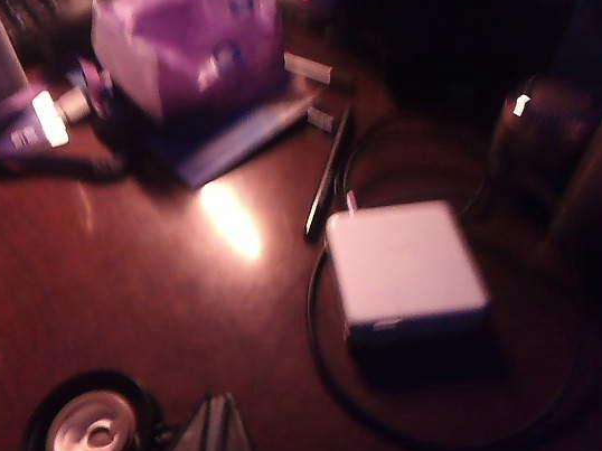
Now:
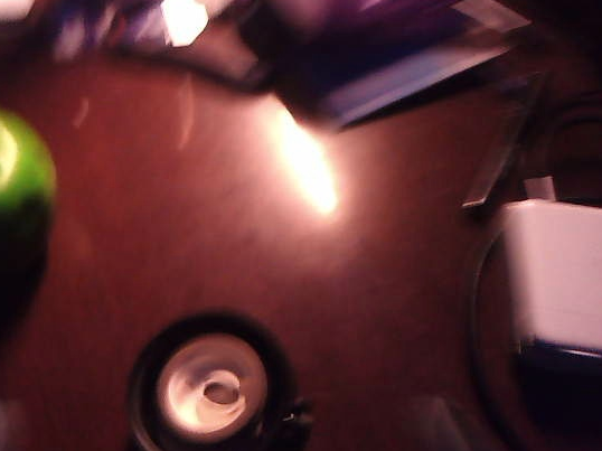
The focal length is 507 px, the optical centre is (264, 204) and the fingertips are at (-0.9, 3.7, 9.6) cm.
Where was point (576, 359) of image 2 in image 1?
[386, 329]
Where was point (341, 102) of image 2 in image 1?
[187, 171]
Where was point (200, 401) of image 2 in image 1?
[86, 448]
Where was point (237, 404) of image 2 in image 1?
[113, 441]
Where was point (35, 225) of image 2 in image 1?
out of view
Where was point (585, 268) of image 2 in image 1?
[380, 256]
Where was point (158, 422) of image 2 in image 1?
out of view
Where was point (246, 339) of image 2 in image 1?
[114, 387]
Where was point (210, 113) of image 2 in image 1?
[81, 204]
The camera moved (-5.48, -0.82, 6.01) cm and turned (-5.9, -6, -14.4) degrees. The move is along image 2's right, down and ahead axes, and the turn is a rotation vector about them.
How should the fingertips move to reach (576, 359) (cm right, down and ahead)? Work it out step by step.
In image 1: (386, 329)
Lens distortion: small
With the camera's turn undone = (386, 329) rotated by (5.9, 6, 14.4) degrees = (411, 311)
Shift in x = 411 − 576 = -165 px
Pixels from centre = 411 − 264 = 147 px
Depth = (focal length × move right − pixels from centre × move ahead) ÷ shift = (507 × (-5.48) − 147 × 6.01) ÷ (-165) = (-2778.36 − 883.47) ÷ (-165) = -3661.83 ÷ (-165) = 22.2 cm
Right of the camera = (x − centre x) × depth ÷ focal length = (576 − 264) × 22.2 ÷ 507 = 13.7 cm
Down from the camera = (y − centre y) × depth ÷ focal length = (359 − 204) × 22.2 ÷ 507 = 6.8 cm
From the fingertips = (right, down, depth) − fingertips = (13.7, 6.8, 22.2) − (-0.9, 3.7, 9.6) = (14.6, 3.1, 12.6) cm
Between the fingers? no
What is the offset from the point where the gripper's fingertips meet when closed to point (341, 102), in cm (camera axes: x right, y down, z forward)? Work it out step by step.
In image 1: (187, 171)
Lens distortion: small
With the camera's turn undone = (187, 171) rotated by (5.9, 6, 14.4) degrees = (257, 107)
Shift in x = 257 − 341 = -84 px
Pixels from centre = 257 − 264 = -7 px
Depth = (focal length × move right − pixels from centre × move ahead) ÷ shift = (507 × (-5.48) − (-7) × 6.01) ÷ (-84) = (-2778.36 − (-42.07)) ÷ (-84) = -2736.29 ÷ (-84) = 32.6 cm
Right of the camera = (x − centre x) × depth ÷ focal length = (341 − 264) × 32.6 ÷ 507 = 5.0 cm
Down from the camera = (y − centre y) × depth ÷ focal length = (102 − 204) × 32.6 ÷ 507 = -6.6 cm
From the fingertips = (right, down, depth) − fingertips = (5.0, -6.6, 32.6) − (-0.9, 3.7, 9.6) = (5.9, -10.3, 23.0) cm
Between the fingers? no
